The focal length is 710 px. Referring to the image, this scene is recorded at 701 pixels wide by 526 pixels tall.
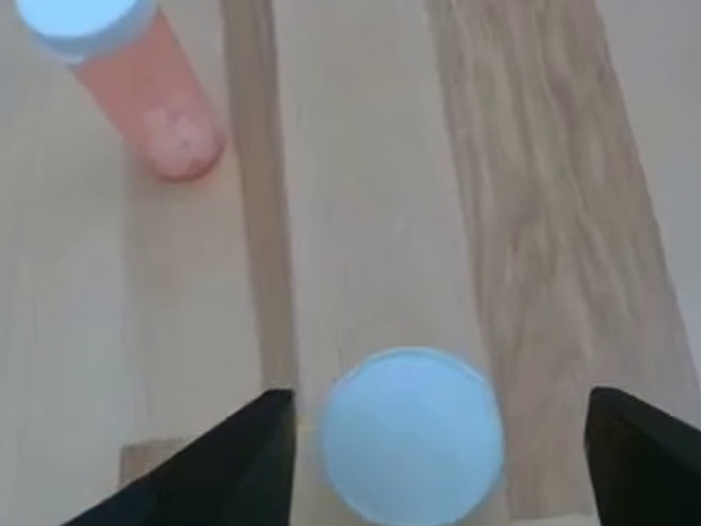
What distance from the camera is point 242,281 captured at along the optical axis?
17.6 centimetres

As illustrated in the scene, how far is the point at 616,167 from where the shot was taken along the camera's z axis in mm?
178

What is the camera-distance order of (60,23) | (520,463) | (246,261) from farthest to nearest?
(246,261), (520,463), (60,23)

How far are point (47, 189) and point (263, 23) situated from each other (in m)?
0.076

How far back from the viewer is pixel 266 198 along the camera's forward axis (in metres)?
0.184

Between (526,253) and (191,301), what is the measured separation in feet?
0.271

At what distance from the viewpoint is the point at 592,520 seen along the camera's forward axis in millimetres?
148

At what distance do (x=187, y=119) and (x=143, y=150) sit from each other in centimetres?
1.5

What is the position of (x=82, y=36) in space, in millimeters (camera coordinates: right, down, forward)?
(-49, -42, 132)

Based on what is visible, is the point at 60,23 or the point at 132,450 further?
the point at 132,450

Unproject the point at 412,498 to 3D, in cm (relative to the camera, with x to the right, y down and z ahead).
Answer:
(0.8, 3.1, 9.2)

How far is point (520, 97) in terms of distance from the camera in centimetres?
18.8

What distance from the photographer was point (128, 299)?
0.177 metres

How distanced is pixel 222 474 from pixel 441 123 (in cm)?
13.1

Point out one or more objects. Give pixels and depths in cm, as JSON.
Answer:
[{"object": "white-capped medicine bottle", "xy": [408, 437], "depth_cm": 9.4}, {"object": "orange bottle", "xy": [128, 53], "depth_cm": 14.0}]

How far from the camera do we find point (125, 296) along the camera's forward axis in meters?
0.178

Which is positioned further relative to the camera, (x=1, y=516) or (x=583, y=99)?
(x=583, y=99)

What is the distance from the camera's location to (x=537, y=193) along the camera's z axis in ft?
0.583
